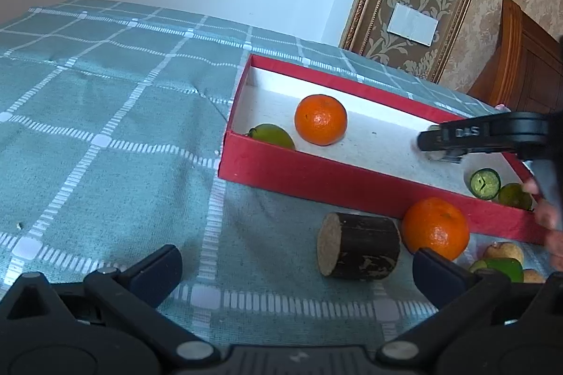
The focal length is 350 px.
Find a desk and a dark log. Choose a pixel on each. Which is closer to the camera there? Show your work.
Desk: at (73, 130), depth ≈ 21.0 cm
Dark log: at (358, 246), depth ≈ 16.3 cm
Comparison: 16.3 < 21.0
Closer to the camera: dark log
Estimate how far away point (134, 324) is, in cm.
6.7
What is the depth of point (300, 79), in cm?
37.0
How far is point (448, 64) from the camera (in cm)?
112.5
